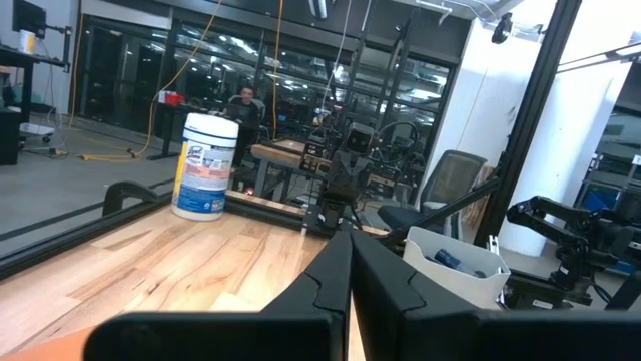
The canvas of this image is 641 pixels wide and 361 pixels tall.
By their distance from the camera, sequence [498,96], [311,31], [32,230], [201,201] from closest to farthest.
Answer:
[201,201] < [32,230] < [498,96] < [311,31]

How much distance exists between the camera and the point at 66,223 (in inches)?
91.20

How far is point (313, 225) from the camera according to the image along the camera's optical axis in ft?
2.55

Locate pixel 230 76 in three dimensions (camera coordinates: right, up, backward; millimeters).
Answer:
(-1365, 1593, -4814)

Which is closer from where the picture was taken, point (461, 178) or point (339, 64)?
point (461, 178)

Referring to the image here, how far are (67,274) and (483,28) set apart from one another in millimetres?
5273

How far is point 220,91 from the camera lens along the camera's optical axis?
4.83 metres

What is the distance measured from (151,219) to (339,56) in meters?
4.59

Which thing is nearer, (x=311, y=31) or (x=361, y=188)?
(x=361, y=188)

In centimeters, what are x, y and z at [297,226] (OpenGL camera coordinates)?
(-5.9, -10.2, -78.4)

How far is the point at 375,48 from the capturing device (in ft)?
15.67

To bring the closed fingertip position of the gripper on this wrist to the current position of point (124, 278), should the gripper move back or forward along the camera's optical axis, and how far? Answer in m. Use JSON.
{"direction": "forward", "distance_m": 0.321}

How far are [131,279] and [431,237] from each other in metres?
0.58

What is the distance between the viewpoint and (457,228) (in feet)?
7.58

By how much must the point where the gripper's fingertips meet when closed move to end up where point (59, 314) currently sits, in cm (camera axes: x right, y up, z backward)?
(-29.0, -12.0, -23.2)

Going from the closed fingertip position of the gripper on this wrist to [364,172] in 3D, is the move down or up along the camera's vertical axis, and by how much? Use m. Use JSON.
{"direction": "up", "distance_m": 0.039}

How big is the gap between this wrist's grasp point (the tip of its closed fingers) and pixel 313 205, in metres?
0.73

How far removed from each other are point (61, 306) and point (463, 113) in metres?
4.90

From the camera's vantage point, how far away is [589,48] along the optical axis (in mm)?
3467

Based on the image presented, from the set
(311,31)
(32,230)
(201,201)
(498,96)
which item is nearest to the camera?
(201,201)

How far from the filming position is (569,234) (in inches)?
29.85

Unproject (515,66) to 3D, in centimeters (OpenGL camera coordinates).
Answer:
(262.6, 159.6, -438.1)

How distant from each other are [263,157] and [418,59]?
3562 millimetres

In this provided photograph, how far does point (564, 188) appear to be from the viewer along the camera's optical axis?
3885 millimetres

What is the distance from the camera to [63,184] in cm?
298.6

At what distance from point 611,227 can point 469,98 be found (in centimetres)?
425.1

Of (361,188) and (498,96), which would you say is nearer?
(361,188)
